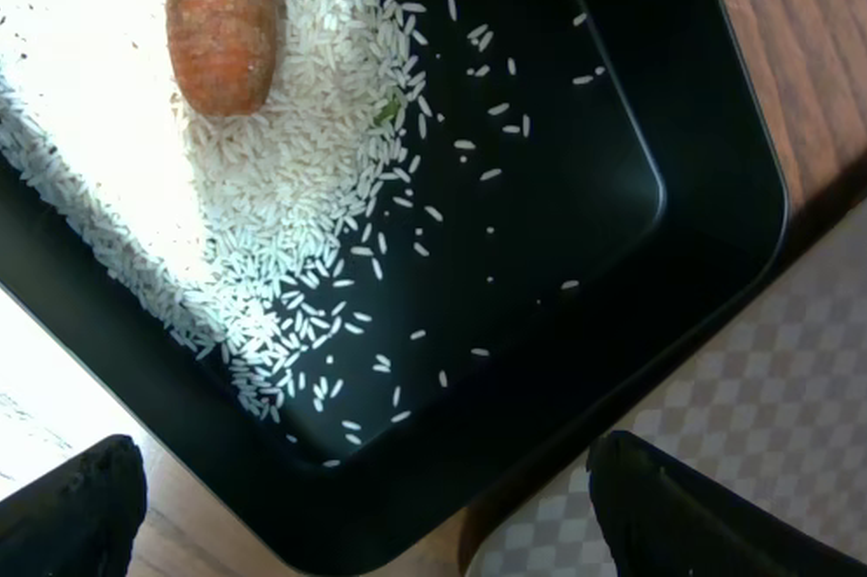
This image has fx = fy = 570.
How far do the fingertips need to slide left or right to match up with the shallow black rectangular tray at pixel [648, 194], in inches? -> Right 4.1 inches.
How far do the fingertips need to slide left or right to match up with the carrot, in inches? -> Left 1.3 inches.
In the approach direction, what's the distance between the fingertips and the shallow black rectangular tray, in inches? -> 4.9 inches.
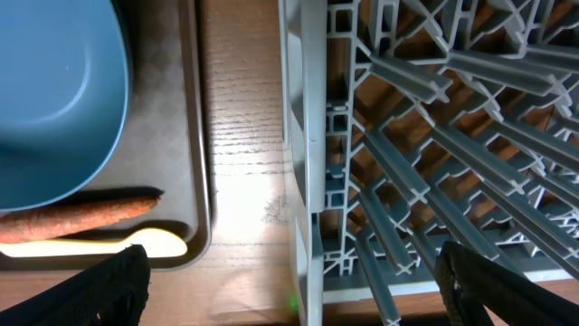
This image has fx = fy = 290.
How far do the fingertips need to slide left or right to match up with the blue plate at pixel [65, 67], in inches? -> Left 5.8 inches.
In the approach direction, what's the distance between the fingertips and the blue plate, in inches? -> 5.0 inches.
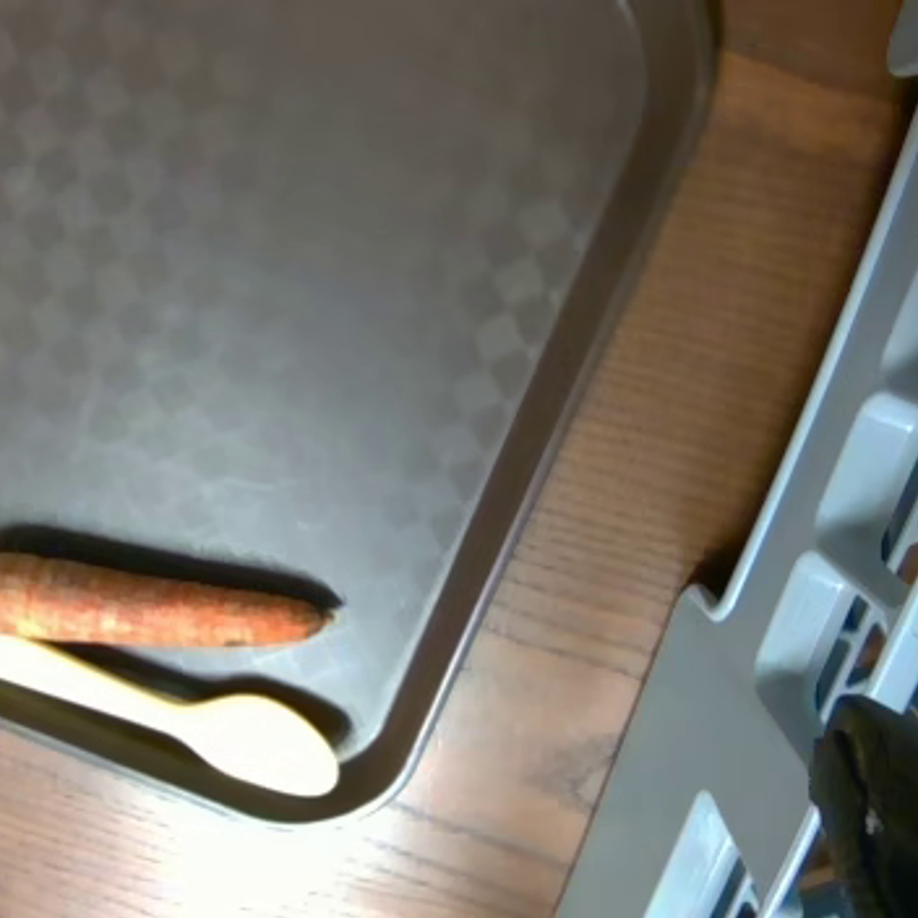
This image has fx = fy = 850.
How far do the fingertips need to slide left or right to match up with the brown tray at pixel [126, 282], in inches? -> Left 3.2 inches.
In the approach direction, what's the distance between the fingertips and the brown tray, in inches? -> 7.5 inches.
